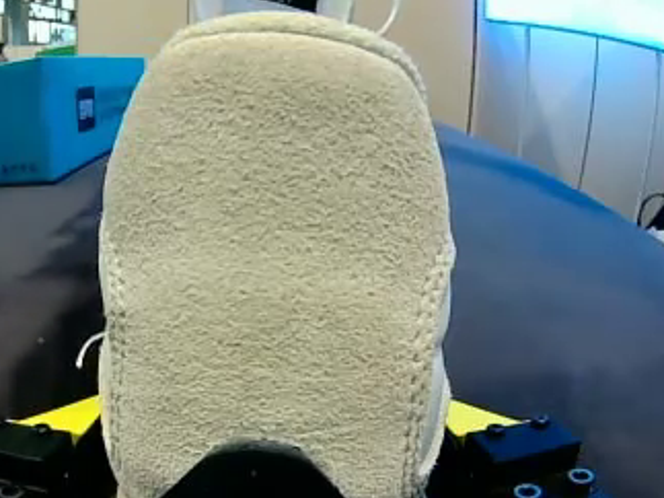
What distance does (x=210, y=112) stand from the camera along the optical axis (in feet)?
0.223

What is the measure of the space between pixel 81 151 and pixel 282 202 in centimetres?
49.9

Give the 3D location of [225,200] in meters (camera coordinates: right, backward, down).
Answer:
(-0.018, -0.070, -0.008)

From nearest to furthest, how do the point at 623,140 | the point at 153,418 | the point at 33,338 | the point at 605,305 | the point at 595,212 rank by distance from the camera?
the point at 153,418
the point at 33,338
the point at 605,305
the point at 595,212
the point at 623,140

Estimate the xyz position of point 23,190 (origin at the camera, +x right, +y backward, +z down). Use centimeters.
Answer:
(-32.3, -37.2, -6.1)

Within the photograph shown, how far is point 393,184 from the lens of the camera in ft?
0.243

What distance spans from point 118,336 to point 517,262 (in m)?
0.280

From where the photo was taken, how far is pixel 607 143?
2171 millimetres

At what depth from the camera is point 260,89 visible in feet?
0.223

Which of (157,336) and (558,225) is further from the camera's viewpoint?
(558,225)

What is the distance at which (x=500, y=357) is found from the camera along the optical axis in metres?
0.192

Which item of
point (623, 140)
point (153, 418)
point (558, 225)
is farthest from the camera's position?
point (623, 140)

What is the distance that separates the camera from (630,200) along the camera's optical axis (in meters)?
2.292

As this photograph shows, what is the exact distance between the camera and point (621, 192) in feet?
7.491

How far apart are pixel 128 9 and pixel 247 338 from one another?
111.38 inches

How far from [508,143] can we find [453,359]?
7.390 feet

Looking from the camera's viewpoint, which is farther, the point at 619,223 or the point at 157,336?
the point at 619,223

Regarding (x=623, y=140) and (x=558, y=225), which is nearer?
(x=558, y=225)

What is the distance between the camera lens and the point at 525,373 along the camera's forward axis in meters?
0.180

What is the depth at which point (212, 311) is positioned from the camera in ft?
0.230

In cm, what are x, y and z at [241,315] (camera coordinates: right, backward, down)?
(-1.5, -7.0, 1.1)

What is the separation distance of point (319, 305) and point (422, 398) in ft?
0.087

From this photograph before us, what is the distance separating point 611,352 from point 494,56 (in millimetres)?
2189
